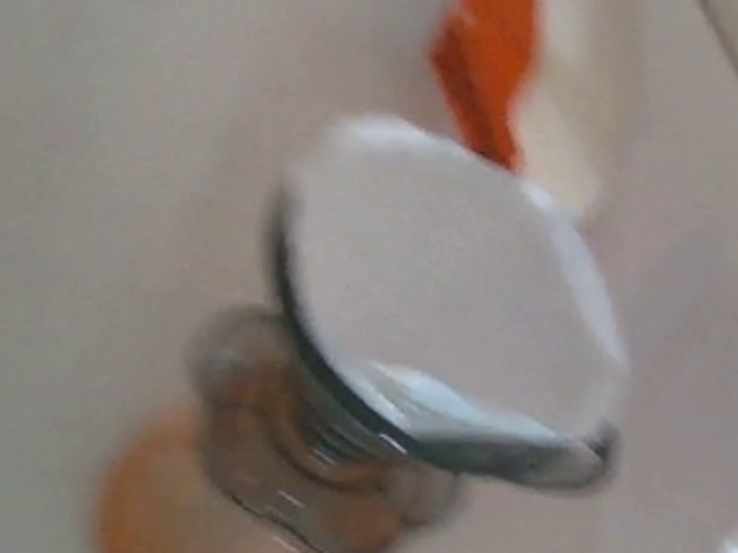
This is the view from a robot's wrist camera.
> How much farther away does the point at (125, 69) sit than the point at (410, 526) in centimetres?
17.8 cm
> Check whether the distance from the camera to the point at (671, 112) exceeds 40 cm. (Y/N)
Y
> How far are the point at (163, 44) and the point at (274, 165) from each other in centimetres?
7.8 cm
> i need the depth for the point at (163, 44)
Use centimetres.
51.4 cm
